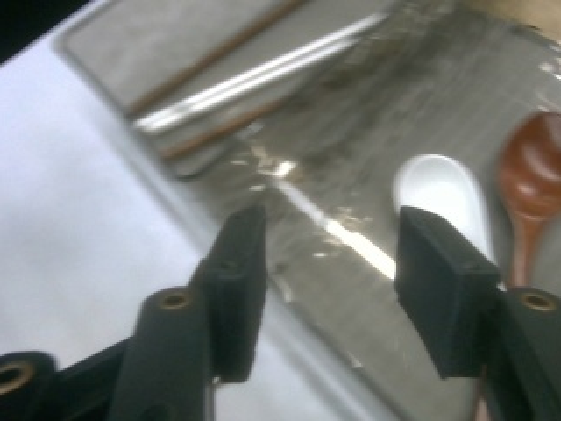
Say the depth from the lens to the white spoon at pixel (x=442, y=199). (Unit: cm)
Approximately 20.3 cm.
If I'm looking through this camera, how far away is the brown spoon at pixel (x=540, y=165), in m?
Approximately 0.197 m.
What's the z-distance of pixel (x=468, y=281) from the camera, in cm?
Approximately 6.9 cm.
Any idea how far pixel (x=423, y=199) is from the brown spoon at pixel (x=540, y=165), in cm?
Approximately 6.5 cm.
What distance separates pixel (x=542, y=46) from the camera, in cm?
Approximately 25.4 cm.
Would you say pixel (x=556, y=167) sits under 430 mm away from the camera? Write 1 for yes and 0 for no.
1
